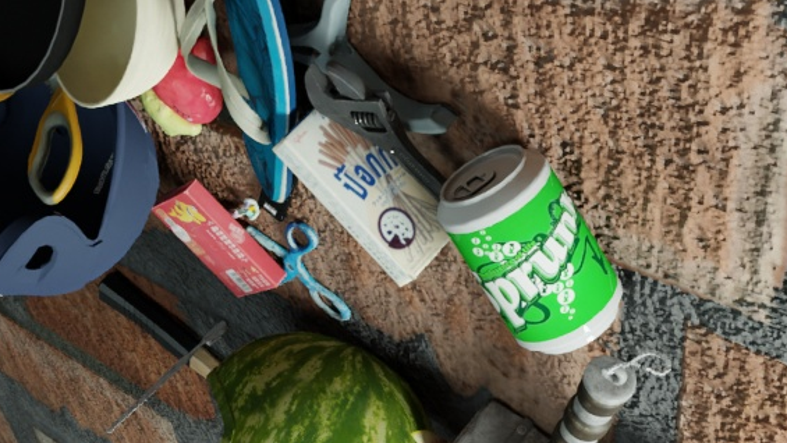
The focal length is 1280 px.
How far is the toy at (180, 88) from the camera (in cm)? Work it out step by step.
Opposite edges: (143, 109), (211, 41)
Real size parallel to the image plane ≈ 8.5 cm
Apparent size = √((211 - 143)² + (109 - 41)²) = 96 px
Depth = focal length × real size / apparent size = 1280 × 8.5 / 96 = 113.3 cm
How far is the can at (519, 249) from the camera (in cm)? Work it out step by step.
Opposite edges: (474, 157), (593, 341)
Real size parallel to the image plane ≈ 15.8 cm
Apparent size = √((593 - 474)² + (341 - 157)²) = 219 px
Depth = focal length × real size / apparent size = 1280 × 15.8 / 219 = 92.3 cm
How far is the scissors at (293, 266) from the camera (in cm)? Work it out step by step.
Opposite edges: (246, 227), (351, 319)
Real size parallel to the image plane ≈ 13.5 cm
Apparent size = √((351 - 246)² + (319 - 227)²) = 140 px
Depth = focal length × real size / apparent size = 1280 × 13.5 / 140 = 123.4 cm
